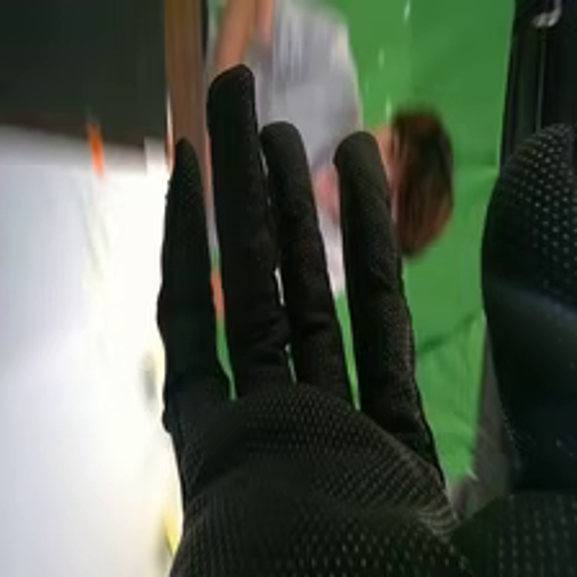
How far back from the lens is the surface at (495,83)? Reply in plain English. The z-distance from the camera to the surface at (495,83) is 0.821 metres.
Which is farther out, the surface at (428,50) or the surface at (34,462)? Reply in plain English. Between the surface at (428,50) and the surface at (34,462), the object deeper in the scene is the surface at (428,50).
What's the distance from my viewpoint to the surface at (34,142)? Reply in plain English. The camera's distance to the surface at (34,142) comes out to 0.155 metres.
